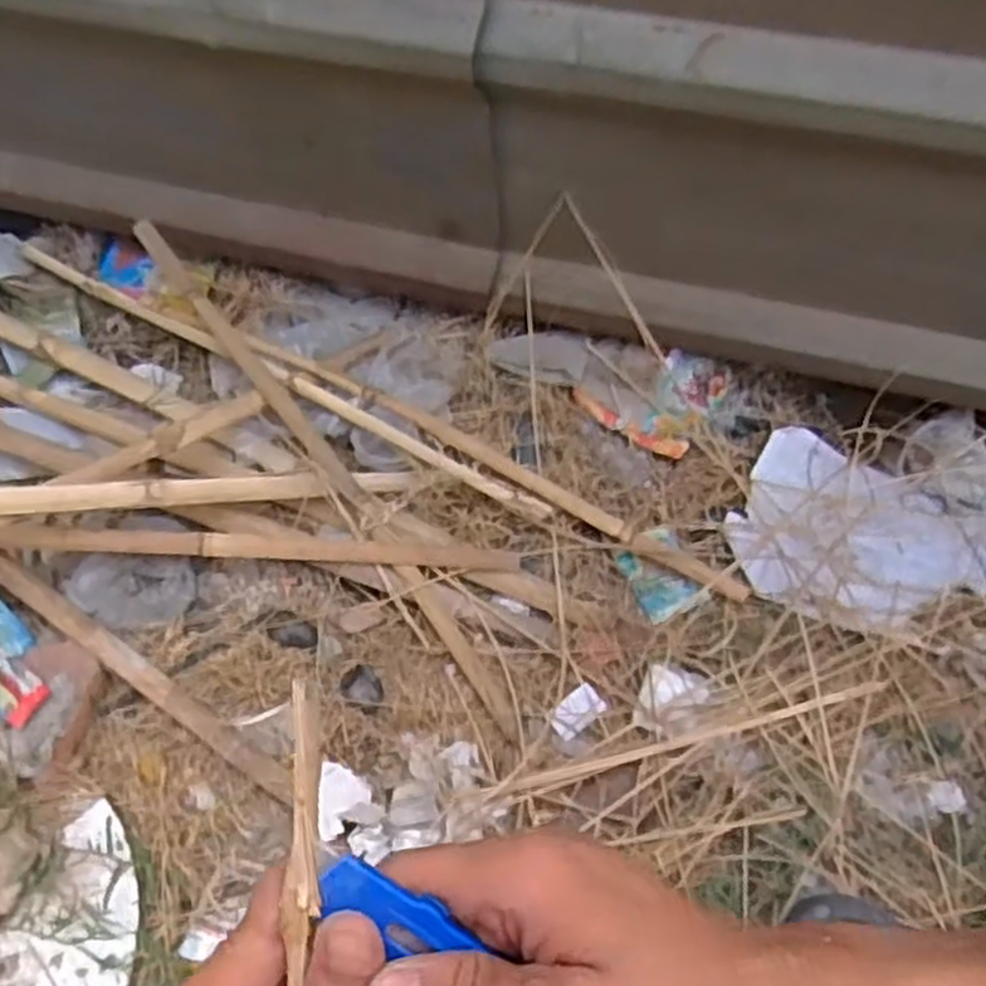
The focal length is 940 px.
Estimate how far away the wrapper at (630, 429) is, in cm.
101.6
